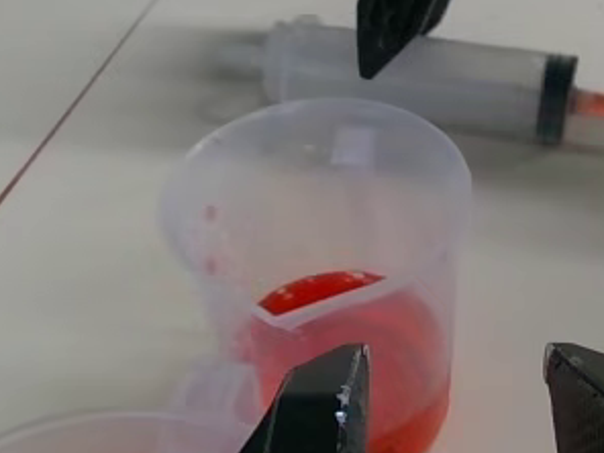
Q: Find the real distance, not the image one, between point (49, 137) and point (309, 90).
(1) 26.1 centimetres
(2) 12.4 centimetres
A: 2
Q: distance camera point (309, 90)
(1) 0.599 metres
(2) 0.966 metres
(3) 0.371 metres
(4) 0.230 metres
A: 3
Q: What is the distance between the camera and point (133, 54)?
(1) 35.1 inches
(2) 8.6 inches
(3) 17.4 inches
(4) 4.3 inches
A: 3
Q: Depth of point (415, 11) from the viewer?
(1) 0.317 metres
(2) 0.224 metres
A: 1
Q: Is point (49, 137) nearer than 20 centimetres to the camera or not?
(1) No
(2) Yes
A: 1
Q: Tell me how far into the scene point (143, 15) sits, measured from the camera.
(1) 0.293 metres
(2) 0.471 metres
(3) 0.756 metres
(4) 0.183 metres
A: 2
